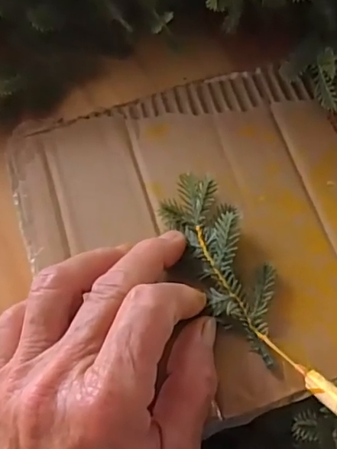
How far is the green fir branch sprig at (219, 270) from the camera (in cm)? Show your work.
Edges: (179, 175), (273, 363)
Actual size ≈ 9.6 cm
Apparent size = √((273 − 179)² + (363 − 175)²) = 210 px
Focal length ≈ 510 px
Depth = focal length × actual size / apparent size = 510 × 9.6 / 210 = 23.3 cm
